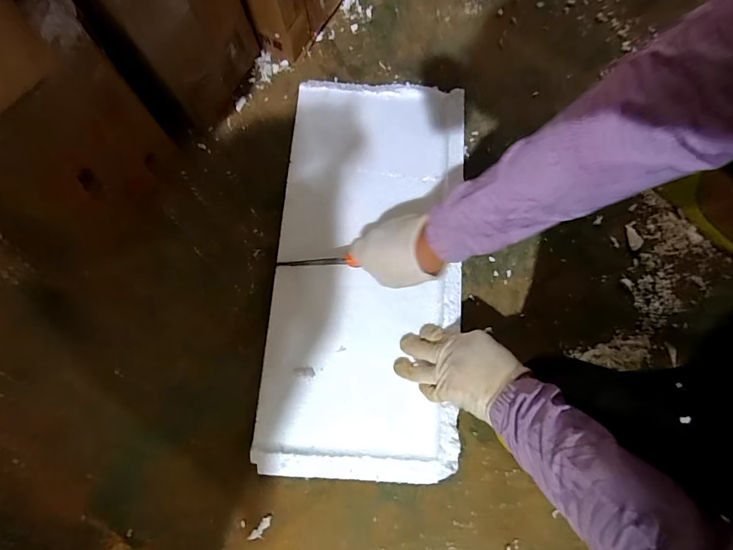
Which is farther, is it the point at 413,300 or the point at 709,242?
the point at 709,242

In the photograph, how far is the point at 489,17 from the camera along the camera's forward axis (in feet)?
2.132

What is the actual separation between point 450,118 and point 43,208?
501mm

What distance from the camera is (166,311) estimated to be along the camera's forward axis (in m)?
0.513

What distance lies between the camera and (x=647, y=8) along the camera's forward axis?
0.663 m

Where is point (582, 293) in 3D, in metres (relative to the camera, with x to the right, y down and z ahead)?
(0.286, 0.024, 0.541)

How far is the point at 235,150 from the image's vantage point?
22.84 inches

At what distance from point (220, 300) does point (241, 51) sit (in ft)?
1.174

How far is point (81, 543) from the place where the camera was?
454 mm

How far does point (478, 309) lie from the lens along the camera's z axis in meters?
0.529

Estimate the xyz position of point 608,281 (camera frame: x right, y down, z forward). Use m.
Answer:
(0.322, 0.009, 0.545)

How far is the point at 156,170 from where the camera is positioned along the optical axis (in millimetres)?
523

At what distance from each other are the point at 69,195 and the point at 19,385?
0.240m

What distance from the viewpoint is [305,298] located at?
0.501 metres

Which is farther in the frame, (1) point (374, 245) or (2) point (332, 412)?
(2) point (332, 412)

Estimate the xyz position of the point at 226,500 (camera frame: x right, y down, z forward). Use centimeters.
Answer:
(-16.2, 26.0, 47.2)

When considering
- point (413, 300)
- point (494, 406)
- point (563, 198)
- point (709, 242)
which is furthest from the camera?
point (709, 242)

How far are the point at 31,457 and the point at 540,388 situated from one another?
0.571 metres

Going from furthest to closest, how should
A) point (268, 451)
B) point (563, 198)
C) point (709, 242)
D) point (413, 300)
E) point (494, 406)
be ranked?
point (709, 242)
point (413, 300)
point (268, 451)
point (494, 406)
point (563, 198)

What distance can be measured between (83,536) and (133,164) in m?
0.430

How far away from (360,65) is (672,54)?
18.69 inches

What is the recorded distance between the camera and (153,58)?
45.5cm

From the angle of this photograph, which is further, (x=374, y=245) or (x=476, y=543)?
(x=476, y=543)
